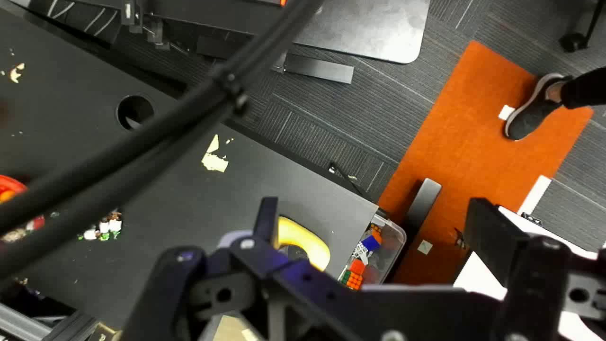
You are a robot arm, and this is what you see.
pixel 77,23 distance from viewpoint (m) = 1.5
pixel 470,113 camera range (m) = 1.6
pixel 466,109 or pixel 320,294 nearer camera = pixel 320,294
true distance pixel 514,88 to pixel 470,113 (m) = 0.2
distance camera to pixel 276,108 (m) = 1.5
